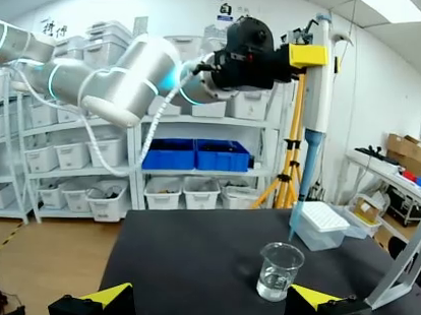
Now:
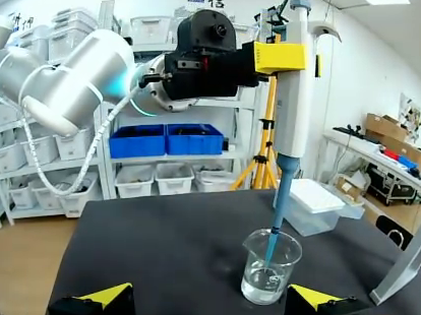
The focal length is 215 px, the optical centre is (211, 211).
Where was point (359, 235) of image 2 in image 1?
[363, 253]
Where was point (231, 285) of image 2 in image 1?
[248, 285]
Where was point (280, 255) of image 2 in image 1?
[286, 262]
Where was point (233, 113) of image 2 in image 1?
[259, 132]
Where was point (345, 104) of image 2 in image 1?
[367, 124]
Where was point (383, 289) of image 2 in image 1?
[374, 297]
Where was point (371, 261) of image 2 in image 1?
[369, 275]
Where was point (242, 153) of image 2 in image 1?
[267, 171]
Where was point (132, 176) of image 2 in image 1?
[161, 187]
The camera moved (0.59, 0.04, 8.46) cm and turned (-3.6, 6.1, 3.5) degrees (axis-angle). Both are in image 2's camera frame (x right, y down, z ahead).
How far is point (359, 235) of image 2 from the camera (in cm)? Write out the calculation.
In image 1: (363, 253)
Lens distortion: too large to triangulate
Estimated depth ≈ 39.9 cm
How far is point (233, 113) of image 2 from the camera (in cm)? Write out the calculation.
In image 1: (259, 132)
Lens distortion: too large to triangulate
Estimated depth ≈ 200.5 cm
